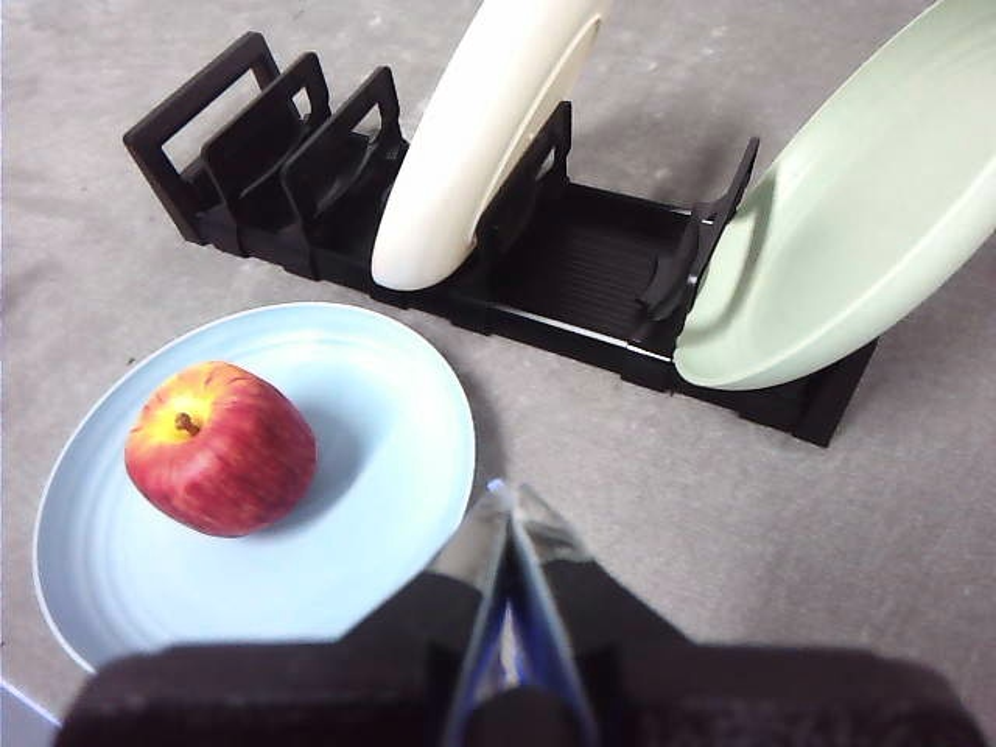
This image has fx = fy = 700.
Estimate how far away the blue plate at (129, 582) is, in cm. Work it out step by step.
Real size ≈ 19.8 cm
Opposite edges: (41, 506), (473, 450)
Apparent size = √((473 − 41)² + (506 − 450)²) = 436 px
Depth = focal length × real size ÷ apparent size = 700 × 19.8 ÷ 436 = 31.8 cm
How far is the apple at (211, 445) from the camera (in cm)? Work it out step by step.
Real size ≈ 7.4 cm
Opposite edges: (144, 409), (303, 494)
Apparent size = √((303 − 144)² + (494 − 409)²) = 180 px
Depth = focal length × real size ÷ apparent size = 700 × 7.4 ÷ 180 = 28.8 cm
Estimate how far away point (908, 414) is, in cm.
33.0
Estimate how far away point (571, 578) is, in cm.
9.5
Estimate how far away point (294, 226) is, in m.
0.416
